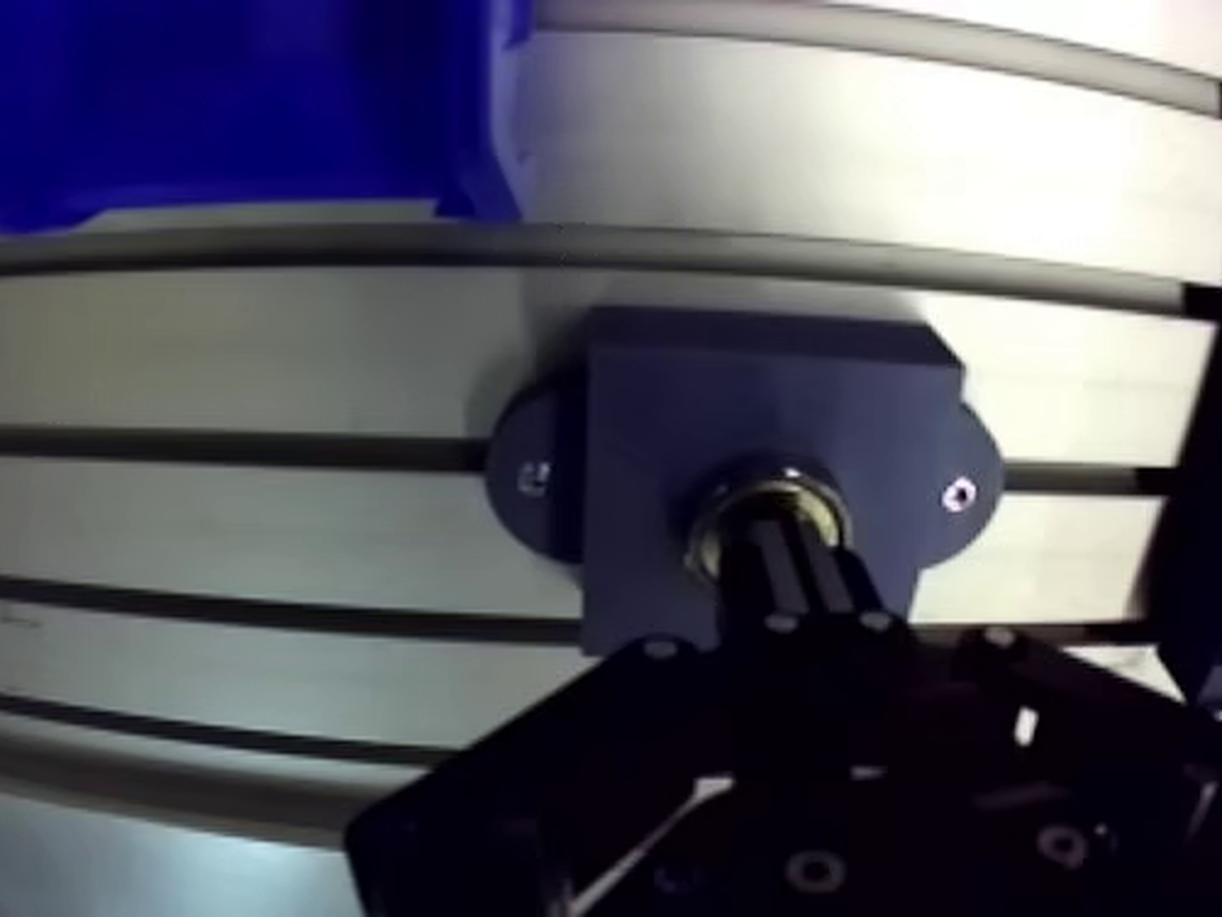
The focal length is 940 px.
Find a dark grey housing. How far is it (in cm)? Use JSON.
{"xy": [640, 415], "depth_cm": 18.1}
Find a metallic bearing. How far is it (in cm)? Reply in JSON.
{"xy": [774, 506], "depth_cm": 18.1}
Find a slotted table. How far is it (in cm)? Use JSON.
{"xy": [201, 342], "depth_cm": 19.9}
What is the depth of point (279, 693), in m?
0.250
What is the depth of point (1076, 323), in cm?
19.6
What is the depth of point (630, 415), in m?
0.181
